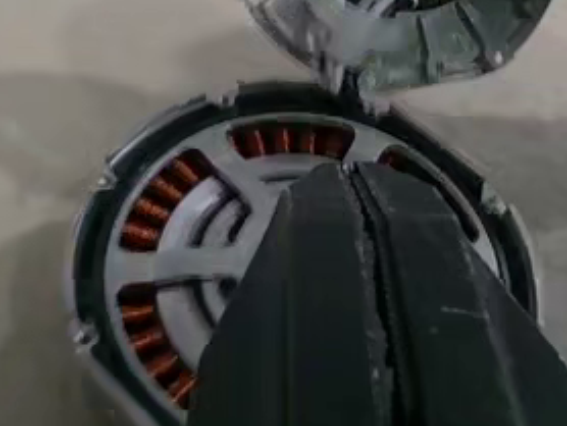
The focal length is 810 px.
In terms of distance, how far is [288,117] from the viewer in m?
0.17

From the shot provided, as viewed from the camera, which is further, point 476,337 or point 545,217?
point 545,217

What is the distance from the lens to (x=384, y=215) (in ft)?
0.27

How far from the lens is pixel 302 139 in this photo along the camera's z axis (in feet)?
0.57

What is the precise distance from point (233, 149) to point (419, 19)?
1.96 inches

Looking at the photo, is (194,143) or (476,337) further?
(194,143)

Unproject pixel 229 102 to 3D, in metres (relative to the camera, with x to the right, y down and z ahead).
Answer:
(-0.012, -0.024, 0.174)

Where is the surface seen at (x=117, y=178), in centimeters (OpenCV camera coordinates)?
(-3.5, -0.7, 16.8)

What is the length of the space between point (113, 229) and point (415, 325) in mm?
104

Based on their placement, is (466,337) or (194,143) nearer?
(466,337)

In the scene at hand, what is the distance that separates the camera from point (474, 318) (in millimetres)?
69

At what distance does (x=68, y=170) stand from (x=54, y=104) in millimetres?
36

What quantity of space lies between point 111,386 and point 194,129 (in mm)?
57

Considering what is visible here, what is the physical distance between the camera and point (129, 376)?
14.5 centimetres

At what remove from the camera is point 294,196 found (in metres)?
0.09

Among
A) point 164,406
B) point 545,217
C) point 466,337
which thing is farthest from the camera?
point 545,217

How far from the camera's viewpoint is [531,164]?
0.942 feet

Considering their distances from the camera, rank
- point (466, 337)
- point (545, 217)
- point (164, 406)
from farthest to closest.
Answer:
point (545, 217)
point (164, 406)
point (466, 337)

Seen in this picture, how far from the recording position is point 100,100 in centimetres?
26.2

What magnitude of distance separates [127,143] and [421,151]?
0.06 metres

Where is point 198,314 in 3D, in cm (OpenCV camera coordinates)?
(-1.6, 1.9, 15.5)

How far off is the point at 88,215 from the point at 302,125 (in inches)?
1.94

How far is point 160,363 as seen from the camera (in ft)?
0.48
